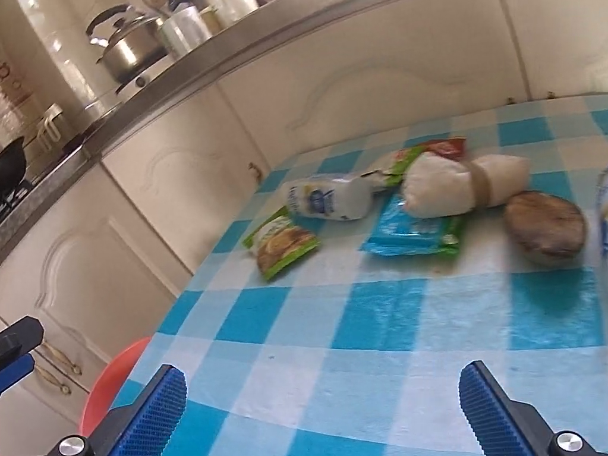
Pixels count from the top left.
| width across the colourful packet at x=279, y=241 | 5 centimeters. |
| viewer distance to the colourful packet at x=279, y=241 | 33 centimeters. |
